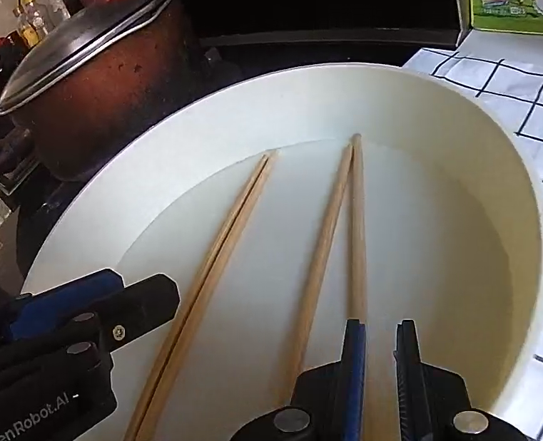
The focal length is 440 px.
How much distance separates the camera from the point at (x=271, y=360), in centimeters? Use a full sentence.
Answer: The point at (x=271, y=360) has a depth from the camera of 21.0 centimeters.
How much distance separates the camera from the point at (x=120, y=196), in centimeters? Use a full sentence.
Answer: The point at (x=120, y=196) has a depth from the camera of 31.1 centimeters.
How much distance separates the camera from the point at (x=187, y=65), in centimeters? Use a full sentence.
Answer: The point at (x=187, y=65) has a depth from the camera of 34.4 centimeters.
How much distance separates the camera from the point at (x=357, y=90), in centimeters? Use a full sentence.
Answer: The point at (x=357, y=90) has a depth from the camera of 27.0 centimeters.
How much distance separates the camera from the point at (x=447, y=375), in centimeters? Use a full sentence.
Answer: The point at (x=447, y=375) has a depth from the camera of 8.9 centimeters.
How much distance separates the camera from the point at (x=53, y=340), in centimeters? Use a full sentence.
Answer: The point at (x=53, y=340) has a depth from the camera of 11.2 centimeters.
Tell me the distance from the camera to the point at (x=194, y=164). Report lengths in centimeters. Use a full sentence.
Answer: The point at (x=194, y=164) is at a depth of 33.1 centimeters.
